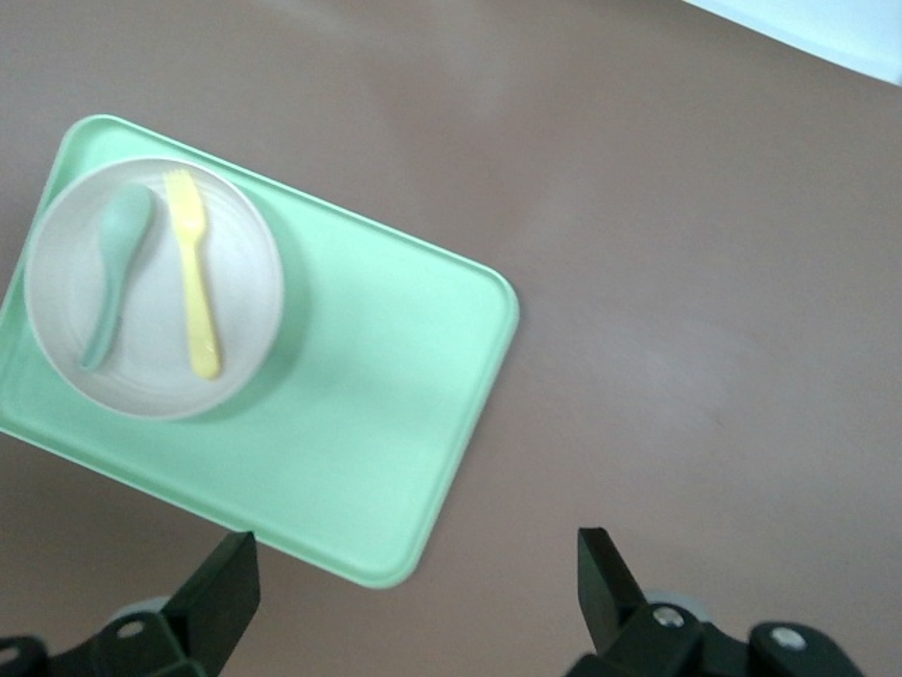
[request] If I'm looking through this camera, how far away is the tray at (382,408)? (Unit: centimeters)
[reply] 42.5 centimetres
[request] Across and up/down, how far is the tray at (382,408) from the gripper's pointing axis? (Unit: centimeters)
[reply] 4.3 centimetres left and 2.3 centimetres down
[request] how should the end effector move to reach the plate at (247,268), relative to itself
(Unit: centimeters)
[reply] 14.5 centimetres left, 8.5 centimetres up and 26.4 centimetres forward
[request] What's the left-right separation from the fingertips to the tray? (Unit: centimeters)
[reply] 4.3 centimetres left
